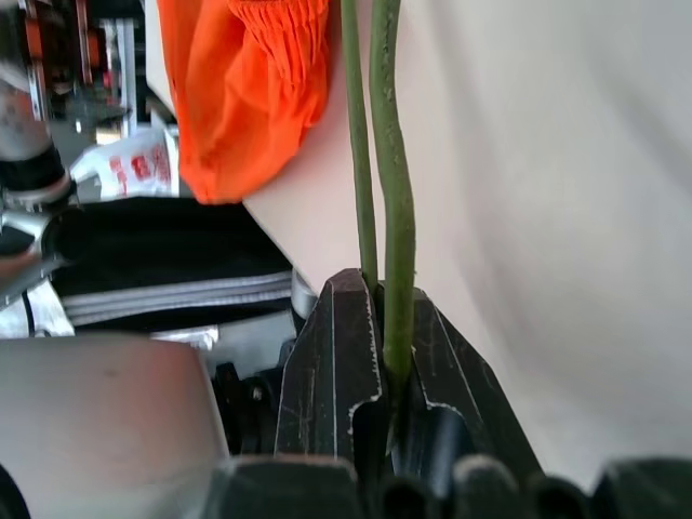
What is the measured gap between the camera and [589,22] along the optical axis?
3.78 inches

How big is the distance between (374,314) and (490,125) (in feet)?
0.255

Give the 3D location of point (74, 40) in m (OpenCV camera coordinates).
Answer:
(-0.173, -0.142, 0.274)

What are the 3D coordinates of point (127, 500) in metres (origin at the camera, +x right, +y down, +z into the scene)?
(-0.120, 0.136, 0.237)

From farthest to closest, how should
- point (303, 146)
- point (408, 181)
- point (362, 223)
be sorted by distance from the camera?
point (303, 146)
point (362, 223)
point (408, 181)

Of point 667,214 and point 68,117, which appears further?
point 68,117

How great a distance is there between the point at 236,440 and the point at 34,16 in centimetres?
30.5

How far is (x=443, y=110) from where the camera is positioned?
0.134m

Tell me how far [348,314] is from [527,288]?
0.067m

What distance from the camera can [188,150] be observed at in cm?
33.0

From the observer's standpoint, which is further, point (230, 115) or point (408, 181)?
point (230, 115)

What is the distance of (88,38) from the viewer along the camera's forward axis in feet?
0.915

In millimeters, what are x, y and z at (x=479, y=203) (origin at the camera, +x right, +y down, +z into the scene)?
(41, -16, 126)

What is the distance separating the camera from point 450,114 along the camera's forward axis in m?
0.132

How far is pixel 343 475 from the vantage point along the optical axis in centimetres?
4.9

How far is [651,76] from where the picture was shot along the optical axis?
0.287ft

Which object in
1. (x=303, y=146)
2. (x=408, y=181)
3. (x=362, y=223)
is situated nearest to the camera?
(x=408, y=181)

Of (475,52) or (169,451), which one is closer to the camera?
(475,52)

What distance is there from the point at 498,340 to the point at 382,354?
74 millimetres

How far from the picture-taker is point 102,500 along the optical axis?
9.16 inches

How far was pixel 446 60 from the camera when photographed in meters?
0.132

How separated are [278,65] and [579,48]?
13.4 cm
